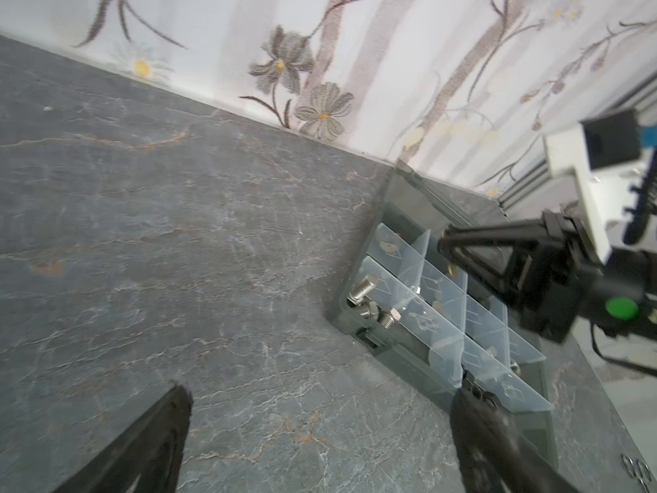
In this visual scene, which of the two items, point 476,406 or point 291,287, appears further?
point 291,287

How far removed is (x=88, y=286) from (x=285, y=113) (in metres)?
0.371

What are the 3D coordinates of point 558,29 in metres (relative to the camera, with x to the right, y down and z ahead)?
(0.377, -0.335, 0.463)

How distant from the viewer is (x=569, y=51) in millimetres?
498

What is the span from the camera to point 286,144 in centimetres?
43.6

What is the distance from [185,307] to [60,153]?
0.191 m

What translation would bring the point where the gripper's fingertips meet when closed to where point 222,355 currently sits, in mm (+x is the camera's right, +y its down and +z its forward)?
(-92, 42, 149)

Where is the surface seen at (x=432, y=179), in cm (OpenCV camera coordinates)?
(24.5, -15.0, 66.3)

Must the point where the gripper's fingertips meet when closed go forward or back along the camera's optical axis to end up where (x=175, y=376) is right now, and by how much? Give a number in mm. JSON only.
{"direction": "forward", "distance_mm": 124}

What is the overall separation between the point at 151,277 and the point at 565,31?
698mm

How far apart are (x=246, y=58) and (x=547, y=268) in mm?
433

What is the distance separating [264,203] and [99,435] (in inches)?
10.00

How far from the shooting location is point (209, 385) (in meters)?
0.229

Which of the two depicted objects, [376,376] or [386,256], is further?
[386,256]

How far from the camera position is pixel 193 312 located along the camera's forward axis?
9.84 inches

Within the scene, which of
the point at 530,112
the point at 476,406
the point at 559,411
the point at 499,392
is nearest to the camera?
the point at 476,406

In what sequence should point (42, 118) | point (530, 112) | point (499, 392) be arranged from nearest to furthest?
1. point (42, 118)
2. point (499, 392)
3. point (530, 112)

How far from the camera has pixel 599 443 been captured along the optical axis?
44.5 cm

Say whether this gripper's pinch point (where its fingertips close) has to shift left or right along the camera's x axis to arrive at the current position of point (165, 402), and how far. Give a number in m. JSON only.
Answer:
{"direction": "left", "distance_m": 0.047}

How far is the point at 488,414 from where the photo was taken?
8.0 cm

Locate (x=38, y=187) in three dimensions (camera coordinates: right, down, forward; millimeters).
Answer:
(-260, -49, 236)

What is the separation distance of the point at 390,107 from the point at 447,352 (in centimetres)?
39.7

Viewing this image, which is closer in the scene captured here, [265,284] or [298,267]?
[265,284]

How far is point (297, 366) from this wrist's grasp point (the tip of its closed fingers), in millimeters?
189

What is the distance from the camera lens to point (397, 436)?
0.289m

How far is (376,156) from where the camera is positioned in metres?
0.585

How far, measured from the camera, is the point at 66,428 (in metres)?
0.178
